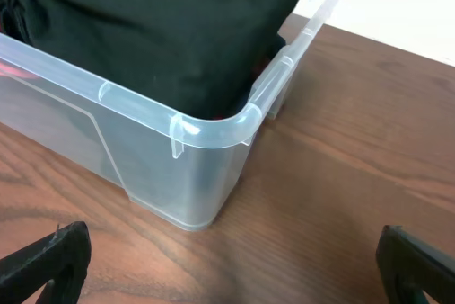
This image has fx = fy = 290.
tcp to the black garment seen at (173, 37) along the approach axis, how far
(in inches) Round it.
5 in.
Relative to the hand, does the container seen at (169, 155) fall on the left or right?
Left.
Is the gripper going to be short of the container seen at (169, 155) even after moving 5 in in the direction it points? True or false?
False.
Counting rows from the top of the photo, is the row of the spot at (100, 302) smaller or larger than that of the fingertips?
Larger.
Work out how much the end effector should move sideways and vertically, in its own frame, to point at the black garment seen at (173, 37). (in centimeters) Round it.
4 cm to the left; 5 cm up.
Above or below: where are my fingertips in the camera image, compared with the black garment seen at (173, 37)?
Below.
